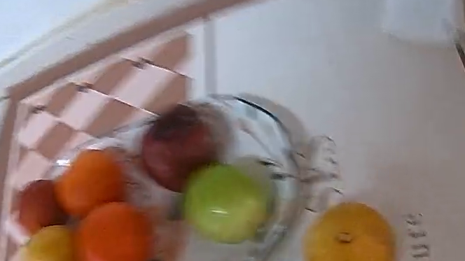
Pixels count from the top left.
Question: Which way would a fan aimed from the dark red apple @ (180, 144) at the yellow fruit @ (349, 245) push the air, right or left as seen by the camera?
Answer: Right

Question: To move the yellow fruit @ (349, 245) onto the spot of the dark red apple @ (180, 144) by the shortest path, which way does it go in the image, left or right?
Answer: Left

